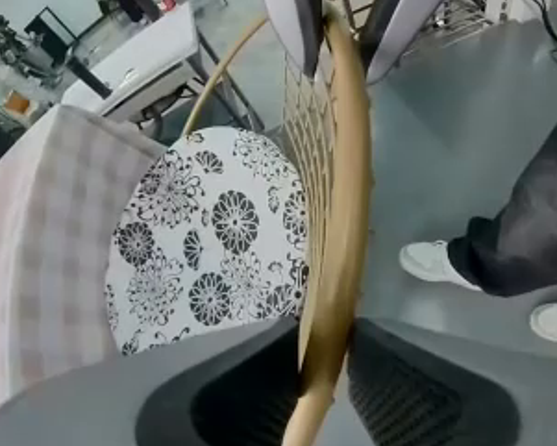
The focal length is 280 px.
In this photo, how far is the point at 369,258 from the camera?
82.7 centimetres

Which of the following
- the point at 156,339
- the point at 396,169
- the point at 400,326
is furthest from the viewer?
the point at 396,169

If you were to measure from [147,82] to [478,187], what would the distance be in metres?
1.120

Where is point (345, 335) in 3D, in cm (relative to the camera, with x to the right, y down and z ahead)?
(2.6, 4.6, 10.8)

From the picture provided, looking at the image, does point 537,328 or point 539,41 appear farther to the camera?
point 539,41

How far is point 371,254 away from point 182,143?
61.9cm

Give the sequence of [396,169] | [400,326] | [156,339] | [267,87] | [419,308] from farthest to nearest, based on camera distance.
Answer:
[267,87]
[396,169]
[419,308]
[156,339]
[400,326]

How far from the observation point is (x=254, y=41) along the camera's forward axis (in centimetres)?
198.5

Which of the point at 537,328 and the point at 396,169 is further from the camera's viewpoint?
the point at 396,169

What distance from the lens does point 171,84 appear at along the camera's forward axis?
2.781 ft

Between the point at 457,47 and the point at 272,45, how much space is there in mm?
1414

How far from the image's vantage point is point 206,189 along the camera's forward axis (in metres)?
0.477

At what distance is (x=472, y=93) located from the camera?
0.823 m

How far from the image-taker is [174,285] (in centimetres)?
45.9

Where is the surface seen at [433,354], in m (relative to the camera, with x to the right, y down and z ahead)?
(0.045, 0.042, 0.074)

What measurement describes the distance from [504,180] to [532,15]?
3.168ft

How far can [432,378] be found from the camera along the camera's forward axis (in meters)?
0.065

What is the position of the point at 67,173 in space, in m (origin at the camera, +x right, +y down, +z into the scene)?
(-0.397, -0.080, 0.469)

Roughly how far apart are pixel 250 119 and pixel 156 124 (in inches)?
19.49

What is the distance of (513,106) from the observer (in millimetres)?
739

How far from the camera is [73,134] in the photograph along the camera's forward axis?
1.626 feet

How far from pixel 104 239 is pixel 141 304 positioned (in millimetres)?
160
